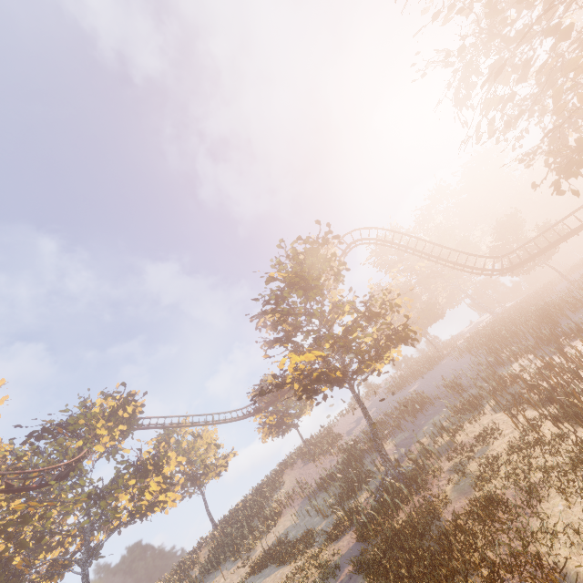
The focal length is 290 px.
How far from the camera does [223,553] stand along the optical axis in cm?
2823

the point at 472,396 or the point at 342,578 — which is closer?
the point at 342,578

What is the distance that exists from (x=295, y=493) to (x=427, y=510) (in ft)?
72.0

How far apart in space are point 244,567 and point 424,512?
17.7 m

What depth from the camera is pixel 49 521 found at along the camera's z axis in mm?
21031

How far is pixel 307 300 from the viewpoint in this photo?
1888 cm

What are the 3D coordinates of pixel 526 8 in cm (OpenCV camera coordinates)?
(863, -1036, 1068)

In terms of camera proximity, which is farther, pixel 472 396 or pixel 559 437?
pixel 472 396

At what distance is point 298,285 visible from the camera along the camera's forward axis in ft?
65.0

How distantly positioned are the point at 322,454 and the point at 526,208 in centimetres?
6242

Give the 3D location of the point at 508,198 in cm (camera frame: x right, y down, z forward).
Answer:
(4651, -1999, 6241)

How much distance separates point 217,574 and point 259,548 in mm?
5058

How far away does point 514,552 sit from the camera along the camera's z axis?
7539 mm

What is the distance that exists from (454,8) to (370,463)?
2857 centimetres

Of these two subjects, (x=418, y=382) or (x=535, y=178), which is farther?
(x=535, y=178)

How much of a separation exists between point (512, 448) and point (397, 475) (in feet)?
22.6

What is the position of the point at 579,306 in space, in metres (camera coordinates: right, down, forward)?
(22.47, 1.17, 22.72)

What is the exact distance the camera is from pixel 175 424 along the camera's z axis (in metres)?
42.6

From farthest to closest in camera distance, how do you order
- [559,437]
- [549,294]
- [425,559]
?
[549,294]
[559,437]
[425,559]

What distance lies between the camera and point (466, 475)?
1280 cm

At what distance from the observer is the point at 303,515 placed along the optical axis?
23.2 metres

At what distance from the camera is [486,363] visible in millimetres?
25969

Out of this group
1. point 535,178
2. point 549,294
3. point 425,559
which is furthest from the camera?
point 535,178
